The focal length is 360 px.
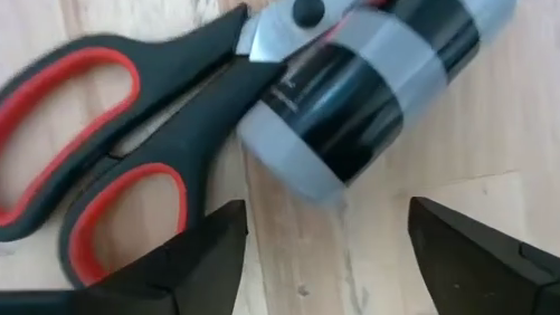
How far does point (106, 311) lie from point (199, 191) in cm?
6.5

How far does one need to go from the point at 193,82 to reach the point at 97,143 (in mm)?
33

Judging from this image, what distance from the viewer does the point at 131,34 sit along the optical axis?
11.3cm

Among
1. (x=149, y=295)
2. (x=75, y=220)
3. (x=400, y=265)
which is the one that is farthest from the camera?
(x=400, y=265)

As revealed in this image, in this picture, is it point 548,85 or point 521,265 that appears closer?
point 521,265

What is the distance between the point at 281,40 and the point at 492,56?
0.074 metres

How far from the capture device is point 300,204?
0.396ft

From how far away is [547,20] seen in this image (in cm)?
12.1

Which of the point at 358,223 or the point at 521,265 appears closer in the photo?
the point at 521,265

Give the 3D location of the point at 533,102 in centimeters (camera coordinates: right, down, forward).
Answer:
(8.9, -1.9, 12.3)

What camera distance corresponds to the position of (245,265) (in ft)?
0.398

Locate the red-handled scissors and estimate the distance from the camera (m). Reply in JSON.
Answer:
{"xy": [98, 154], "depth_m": 0.107}

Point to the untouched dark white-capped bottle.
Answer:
[379,59]

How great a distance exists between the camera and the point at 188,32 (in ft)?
0.348

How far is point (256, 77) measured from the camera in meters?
0.106

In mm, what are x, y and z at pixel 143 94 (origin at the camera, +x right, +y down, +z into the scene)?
(-39, -18, 105)

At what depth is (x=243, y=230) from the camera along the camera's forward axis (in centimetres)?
10.0

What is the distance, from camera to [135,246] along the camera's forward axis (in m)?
0.117

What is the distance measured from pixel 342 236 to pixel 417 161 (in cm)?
3.6
